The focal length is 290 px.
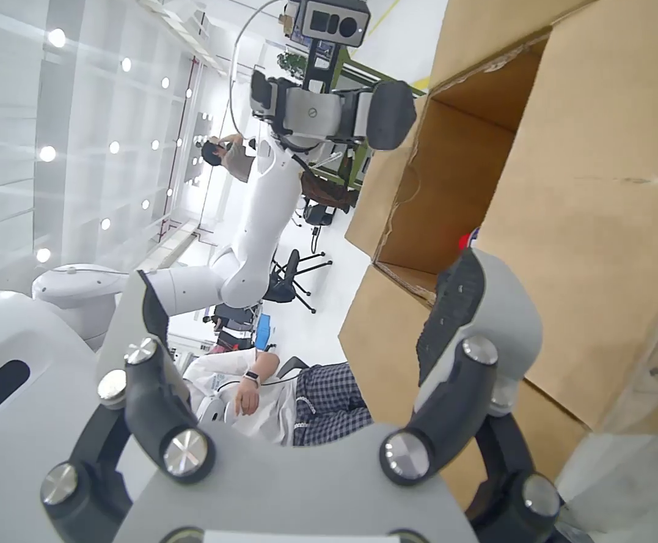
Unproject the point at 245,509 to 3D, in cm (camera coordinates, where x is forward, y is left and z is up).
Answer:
(5.0, 1.5, -4.1)

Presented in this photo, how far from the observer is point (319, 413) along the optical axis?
3.348 feet

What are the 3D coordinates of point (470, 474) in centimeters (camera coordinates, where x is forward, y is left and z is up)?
(18.5, -8.6, -12.4)

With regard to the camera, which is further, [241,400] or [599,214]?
[241,400]

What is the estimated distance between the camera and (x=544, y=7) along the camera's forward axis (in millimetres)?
192

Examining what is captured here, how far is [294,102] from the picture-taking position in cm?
26.8

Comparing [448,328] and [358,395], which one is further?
[358,395]

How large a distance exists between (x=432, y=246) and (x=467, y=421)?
382 millimetres

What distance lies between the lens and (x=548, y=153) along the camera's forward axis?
18.5 cm

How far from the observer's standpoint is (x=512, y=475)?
0.229 ft

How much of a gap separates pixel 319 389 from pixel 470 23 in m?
1.016

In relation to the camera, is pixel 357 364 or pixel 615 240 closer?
pixel 615 240

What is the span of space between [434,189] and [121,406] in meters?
0.406

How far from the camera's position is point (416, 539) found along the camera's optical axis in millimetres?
51

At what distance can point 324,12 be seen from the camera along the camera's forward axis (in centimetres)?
25.6

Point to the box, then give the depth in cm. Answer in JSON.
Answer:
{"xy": [601, 186], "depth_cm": 15.3}

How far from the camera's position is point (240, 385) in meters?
1.042

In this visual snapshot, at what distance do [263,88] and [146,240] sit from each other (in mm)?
6722
